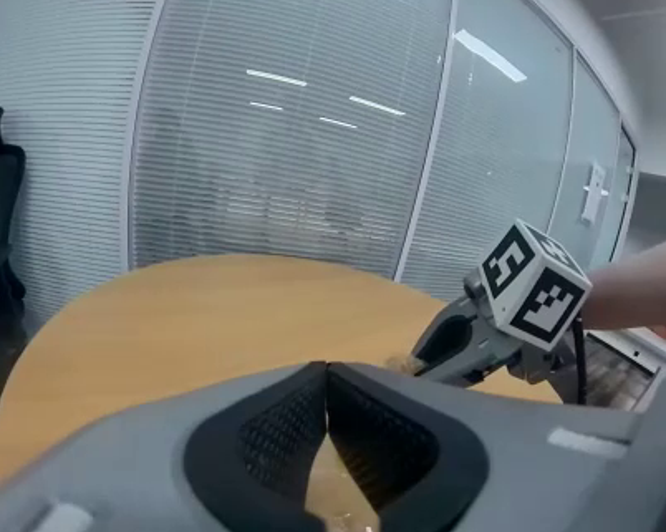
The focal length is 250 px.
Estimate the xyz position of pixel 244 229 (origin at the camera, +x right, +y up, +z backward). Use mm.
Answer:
(-318, 128, -856)

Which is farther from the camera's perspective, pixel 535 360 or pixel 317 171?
pixel 317 171

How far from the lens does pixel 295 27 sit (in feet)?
2.08

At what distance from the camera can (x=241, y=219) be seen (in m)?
0.84

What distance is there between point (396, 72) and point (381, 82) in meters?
0.08

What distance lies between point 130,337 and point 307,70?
90.8 centimetres

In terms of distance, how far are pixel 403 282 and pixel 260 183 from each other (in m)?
0.74

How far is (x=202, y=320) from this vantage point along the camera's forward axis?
1.429 feet

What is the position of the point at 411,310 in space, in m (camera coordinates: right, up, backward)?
(0.217, -0.126, -0.678)

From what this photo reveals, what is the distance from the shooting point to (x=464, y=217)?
3.556ft

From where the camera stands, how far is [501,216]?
3.783 feet

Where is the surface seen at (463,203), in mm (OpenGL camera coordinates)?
(598, 280, -1052)

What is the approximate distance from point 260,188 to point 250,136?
18.0 centimetres

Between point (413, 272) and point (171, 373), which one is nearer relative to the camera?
point (171, 373)

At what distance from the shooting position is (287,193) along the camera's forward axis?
2.782 feet

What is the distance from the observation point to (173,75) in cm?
59.9

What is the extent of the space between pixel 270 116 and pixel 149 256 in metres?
0.67

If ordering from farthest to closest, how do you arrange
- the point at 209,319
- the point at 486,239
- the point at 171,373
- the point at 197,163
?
the point at 486,239
the point at 197,163
the point at 209,319
the point at 171,373

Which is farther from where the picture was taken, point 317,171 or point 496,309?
point 317,171

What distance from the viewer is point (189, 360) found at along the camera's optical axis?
0.34 meters

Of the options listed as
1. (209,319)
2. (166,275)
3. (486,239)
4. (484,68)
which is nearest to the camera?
(209,319)

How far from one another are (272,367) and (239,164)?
67.6cm

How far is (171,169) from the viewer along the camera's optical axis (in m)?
0.72
